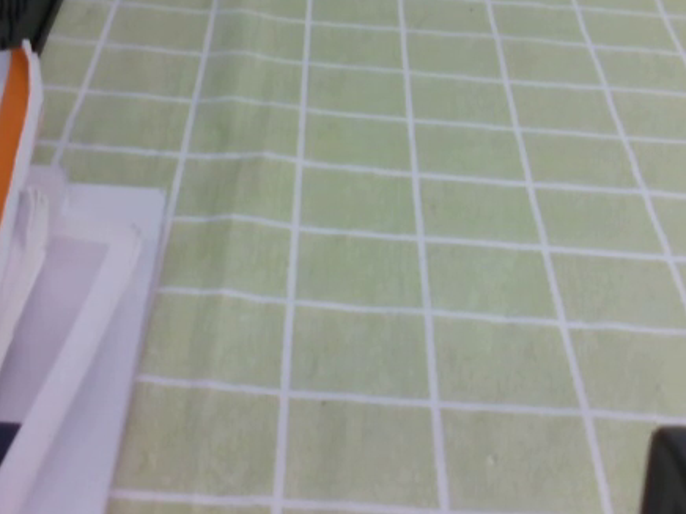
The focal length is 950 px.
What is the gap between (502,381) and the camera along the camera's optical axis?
1.060ft

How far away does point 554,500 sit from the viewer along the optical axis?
292mm

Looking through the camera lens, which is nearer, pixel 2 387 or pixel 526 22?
pixel 2 387

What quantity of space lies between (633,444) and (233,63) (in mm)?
251

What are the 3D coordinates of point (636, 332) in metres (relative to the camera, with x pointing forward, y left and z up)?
(0.348, -0.106, -0.027)

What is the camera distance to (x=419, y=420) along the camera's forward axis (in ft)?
1.005

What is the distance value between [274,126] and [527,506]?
0.201 meters

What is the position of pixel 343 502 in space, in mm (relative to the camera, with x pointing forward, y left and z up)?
(281, 0, -72)

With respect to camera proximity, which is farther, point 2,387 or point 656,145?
point 656,145

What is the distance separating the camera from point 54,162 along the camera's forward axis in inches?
14.90

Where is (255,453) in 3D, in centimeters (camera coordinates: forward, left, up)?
(28.9, 2.6, -5.9)

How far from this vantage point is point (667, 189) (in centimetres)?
41.3

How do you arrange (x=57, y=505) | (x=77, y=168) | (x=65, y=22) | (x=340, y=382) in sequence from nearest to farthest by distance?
(x=57, y=505)
(x=340, y=382)
(x=77, y=168)
(x=65, y=22)

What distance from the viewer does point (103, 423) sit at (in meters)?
0.279

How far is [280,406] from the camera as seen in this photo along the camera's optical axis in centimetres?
30.3

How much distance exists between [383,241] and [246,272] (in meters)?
0.056

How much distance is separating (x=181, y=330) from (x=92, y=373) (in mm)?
39

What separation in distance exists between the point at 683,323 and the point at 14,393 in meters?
0.234

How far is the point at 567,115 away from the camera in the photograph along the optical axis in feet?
1.464

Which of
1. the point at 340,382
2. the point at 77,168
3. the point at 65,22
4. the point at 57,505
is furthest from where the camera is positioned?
the point at 65,22

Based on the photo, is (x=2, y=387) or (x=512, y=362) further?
(x=512, y=362)

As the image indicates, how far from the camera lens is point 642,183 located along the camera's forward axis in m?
0.414

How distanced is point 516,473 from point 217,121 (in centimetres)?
20.2
